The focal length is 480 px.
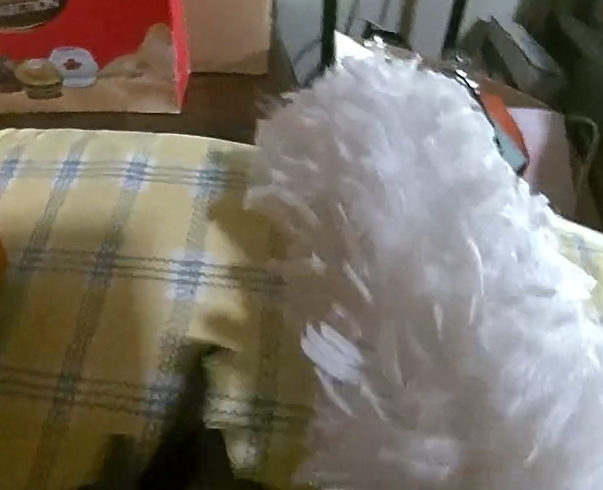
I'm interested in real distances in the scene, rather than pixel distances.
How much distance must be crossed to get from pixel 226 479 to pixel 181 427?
0.084ft

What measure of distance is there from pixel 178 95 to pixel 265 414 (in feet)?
1.54

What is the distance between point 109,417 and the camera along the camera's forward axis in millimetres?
114

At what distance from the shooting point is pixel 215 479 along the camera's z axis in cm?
8.9

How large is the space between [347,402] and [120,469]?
54 mm

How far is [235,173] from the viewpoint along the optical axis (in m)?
0.19

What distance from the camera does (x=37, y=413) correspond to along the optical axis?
109mm

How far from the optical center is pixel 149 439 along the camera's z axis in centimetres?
11.2

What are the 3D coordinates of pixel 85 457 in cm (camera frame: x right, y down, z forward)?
(-5.5, 5.5, 10.5)

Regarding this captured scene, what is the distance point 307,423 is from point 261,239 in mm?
67

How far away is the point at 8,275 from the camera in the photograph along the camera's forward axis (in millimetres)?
135

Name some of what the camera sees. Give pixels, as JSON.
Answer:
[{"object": "fluffy white duster", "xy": [448, 315]}, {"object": "checked tablecloth", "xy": [84, 245]}, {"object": "small black cord", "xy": [180, 441]}]

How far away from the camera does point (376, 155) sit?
130 mm

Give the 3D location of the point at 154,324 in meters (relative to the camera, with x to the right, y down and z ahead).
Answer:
(-0.044, 0.024, 0.136)

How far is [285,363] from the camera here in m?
0.13
